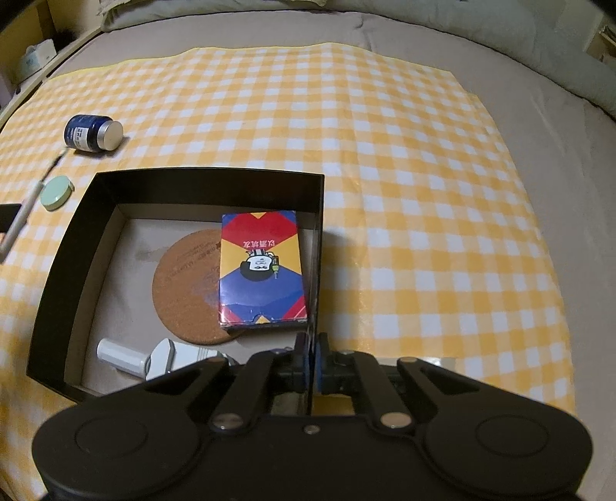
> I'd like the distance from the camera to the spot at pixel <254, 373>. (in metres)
0.075 m
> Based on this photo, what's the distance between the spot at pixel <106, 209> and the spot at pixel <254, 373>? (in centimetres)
22.8 cm
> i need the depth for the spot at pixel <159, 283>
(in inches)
8.2 in
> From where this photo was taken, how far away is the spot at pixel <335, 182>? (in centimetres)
27.2 cm
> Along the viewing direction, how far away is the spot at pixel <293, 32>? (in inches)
18.2 in
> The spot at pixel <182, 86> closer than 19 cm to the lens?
no
